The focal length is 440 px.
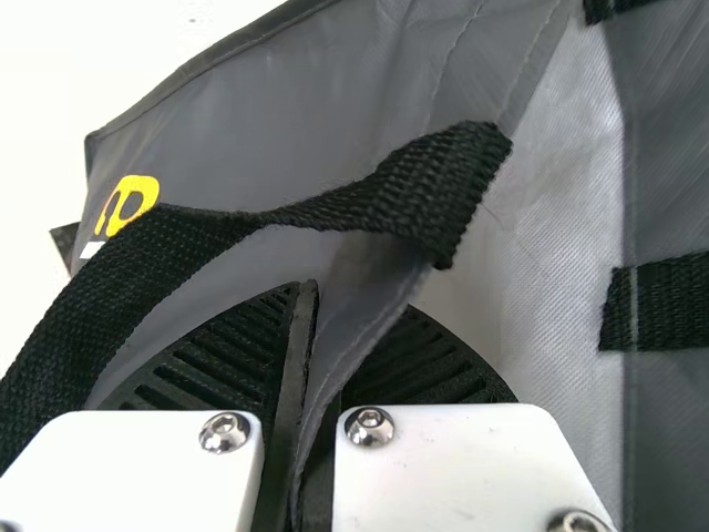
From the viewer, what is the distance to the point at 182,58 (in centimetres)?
46.7

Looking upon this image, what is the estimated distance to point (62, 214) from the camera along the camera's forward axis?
1.283 ft

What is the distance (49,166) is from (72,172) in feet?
0.06

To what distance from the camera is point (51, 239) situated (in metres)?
0.38

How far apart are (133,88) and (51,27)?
9.0 centimetres

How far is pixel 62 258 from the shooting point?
0.38 metres

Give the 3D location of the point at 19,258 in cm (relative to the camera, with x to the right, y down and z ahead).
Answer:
(-28.8, -0.5, 36.9)

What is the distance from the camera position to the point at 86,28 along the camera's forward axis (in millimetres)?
433

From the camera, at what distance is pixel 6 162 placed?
384 millimetres

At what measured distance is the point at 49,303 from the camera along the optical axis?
0.37 m

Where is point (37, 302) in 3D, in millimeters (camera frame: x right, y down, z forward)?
(-271, 31, 367)

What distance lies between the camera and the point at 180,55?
1.530ft

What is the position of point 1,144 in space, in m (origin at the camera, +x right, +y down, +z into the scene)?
(-0.317, -0.108, 0.386)

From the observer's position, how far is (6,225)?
37.1 cm
